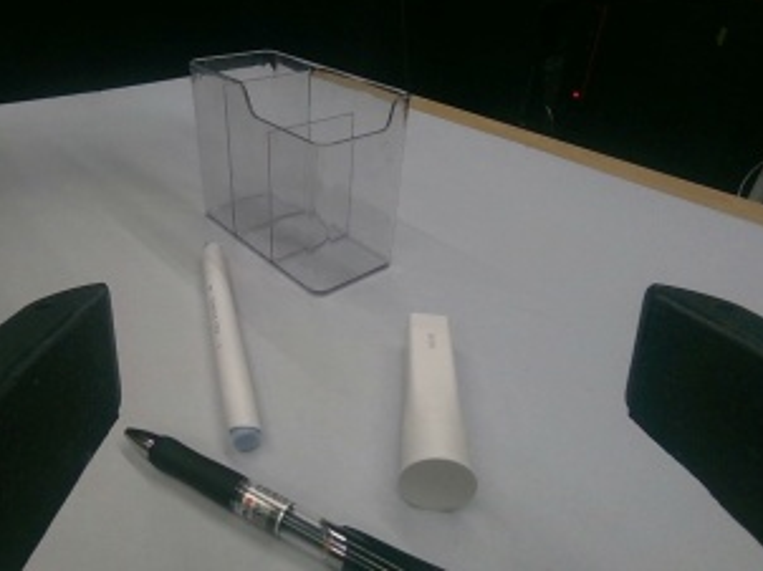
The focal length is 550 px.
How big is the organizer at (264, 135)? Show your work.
Actual size ≈ 12.6 cm
Edge pixels: (280, 265), (302, 62)
Size in pixels = √((302 − 280)² + (265 − 62)²) = 204 px
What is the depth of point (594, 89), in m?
1.914
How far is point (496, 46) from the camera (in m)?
1.629
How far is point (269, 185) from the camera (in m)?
0.296
